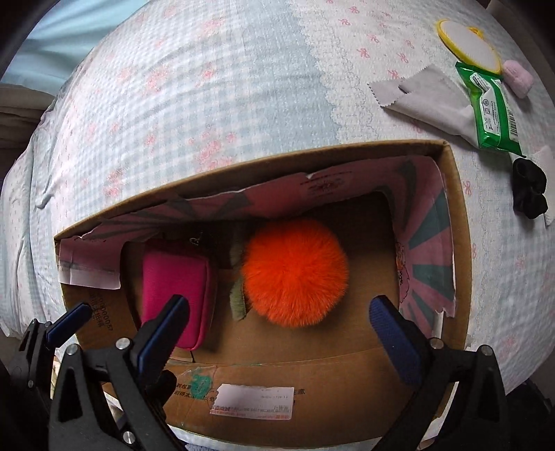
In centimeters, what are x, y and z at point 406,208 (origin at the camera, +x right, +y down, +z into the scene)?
(8.6, -2.0, 12.3)

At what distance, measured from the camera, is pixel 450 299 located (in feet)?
0.252

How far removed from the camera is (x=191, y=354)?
0.208 meters

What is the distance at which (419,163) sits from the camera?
0.082m

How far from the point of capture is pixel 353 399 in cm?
11.3

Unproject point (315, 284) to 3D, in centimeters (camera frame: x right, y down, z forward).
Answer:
(2.2, 2.7, 12.0)

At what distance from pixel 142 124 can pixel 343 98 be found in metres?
0.239

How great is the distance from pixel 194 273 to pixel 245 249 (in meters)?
0.053

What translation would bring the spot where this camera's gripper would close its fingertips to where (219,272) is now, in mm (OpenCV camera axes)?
(-54, -5, 60)

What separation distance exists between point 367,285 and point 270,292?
0.091m

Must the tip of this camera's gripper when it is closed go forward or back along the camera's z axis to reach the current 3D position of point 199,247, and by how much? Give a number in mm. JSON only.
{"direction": "forward", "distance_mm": 43}

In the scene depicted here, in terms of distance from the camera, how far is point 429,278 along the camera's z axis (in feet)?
0.329

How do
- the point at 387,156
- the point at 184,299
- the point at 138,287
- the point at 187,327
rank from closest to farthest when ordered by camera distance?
the point at 387,156
the point at 184,299
the point at 187,327
the point at 138,287

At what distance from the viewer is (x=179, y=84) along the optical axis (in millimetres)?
188

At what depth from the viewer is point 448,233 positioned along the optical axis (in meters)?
0.077

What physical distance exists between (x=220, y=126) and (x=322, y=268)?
0.165m

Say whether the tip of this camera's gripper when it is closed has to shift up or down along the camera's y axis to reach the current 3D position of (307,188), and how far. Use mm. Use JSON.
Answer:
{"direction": "up", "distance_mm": 62}

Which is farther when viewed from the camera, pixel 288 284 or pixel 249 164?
pixel 288 284

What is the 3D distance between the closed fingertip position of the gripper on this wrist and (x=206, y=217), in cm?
7.7

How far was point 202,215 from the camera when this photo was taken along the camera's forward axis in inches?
5.61

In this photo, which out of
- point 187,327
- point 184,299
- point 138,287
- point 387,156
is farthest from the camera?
point 138,287

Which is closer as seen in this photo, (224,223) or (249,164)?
(249,164)

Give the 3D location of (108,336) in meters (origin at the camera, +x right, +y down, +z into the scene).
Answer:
(-0.194, 0.113, 0.166)

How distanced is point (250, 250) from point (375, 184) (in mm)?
93

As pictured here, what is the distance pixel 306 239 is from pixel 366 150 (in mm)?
65

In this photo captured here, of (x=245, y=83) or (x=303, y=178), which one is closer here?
(x=303, y=178)

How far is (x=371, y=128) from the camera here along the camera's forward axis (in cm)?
16.0
